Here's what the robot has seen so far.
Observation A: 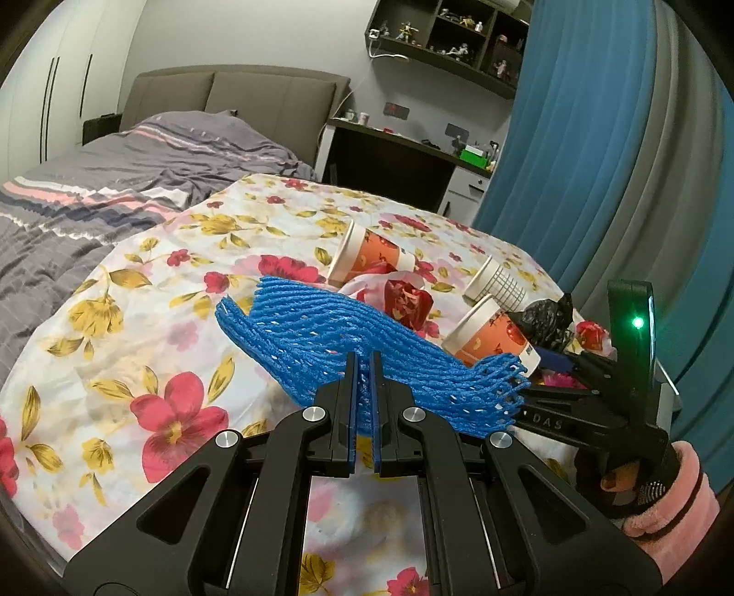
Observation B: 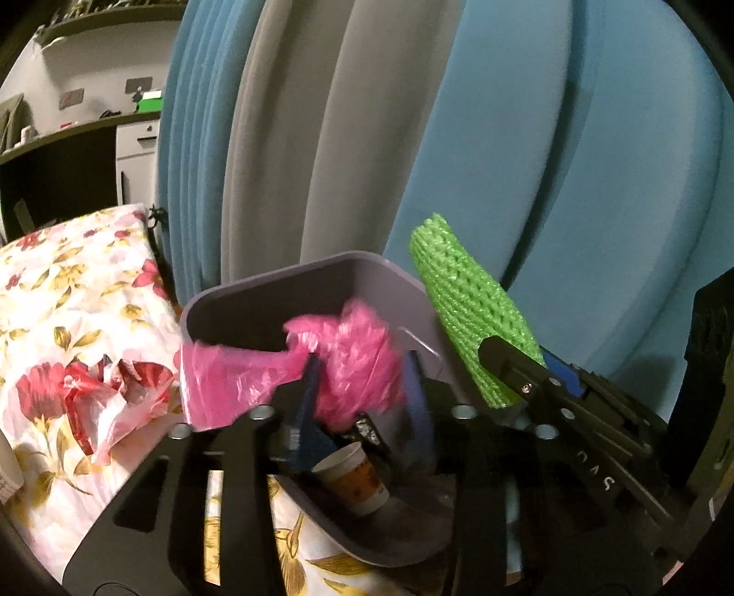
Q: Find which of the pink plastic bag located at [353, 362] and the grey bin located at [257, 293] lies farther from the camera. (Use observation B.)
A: grey bin
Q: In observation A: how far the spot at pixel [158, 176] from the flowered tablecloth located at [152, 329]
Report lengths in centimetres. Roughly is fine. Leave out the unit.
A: 82
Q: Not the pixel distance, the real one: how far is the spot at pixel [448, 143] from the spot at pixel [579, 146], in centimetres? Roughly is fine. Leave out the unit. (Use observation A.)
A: 124
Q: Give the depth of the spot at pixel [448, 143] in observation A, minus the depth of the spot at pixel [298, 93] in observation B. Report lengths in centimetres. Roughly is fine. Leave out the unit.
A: 150
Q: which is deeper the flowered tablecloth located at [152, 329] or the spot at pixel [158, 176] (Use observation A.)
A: spot at pixel [158, 176]
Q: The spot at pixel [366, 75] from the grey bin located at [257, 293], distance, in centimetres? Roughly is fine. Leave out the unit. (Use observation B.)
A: 24
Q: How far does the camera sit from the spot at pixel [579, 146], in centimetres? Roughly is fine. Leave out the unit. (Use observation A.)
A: 68
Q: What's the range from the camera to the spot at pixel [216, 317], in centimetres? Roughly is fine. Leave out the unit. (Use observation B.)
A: 20
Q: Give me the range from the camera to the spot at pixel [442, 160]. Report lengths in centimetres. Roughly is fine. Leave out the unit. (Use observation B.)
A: 24
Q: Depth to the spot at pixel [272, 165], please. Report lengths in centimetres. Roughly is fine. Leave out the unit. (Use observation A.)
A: 120
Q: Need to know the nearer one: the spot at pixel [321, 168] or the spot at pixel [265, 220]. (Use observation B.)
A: spot at pixel [321, 168]
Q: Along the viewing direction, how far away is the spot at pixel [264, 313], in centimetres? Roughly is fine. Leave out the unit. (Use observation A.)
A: 15
